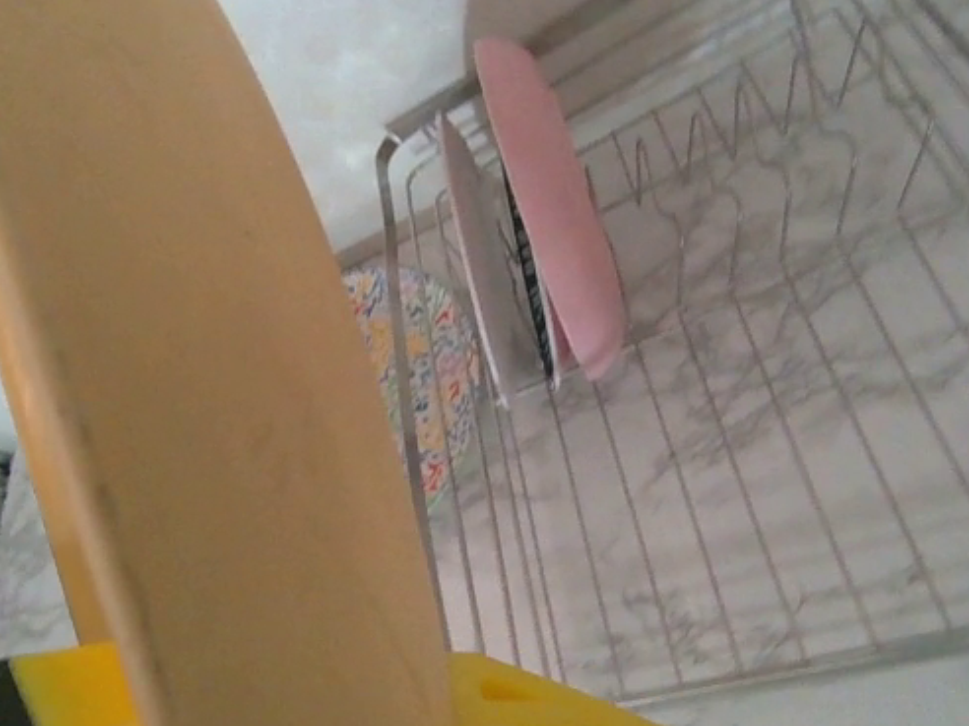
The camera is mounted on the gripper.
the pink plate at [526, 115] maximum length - 17.1 centimeters.
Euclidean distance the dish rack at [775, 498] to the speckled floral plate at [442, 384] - 23.1 centimeters.
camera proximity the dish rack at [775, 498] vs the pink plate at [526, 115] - The pink plate.
